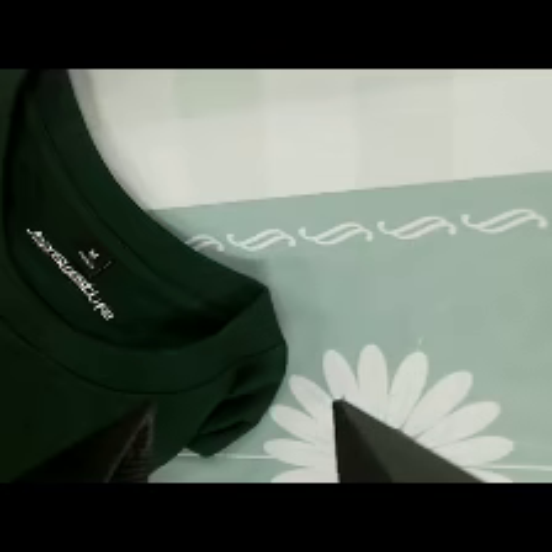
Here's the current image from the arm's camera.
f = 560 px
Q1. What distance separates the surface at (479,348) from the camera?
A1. About 27.4 centimetres from the camera.

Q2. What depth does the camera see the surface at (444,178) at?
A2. Estimated at 25.9 centimetres.

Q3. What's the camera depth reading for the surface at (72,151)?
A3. It's about 28.7 centimetres away.

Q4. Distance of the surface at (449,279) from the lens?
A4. Depth: 26.9 centimetres.

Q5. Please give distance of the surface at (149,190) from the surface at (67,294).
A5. Straight line: 7.2 centimetres.

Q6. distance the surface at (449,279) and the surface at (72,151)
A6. Approximately 19.7 centimetres.

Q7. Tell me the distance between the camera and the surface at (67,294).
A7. The camera is 30.6 centimetres from the surface at (67,294).

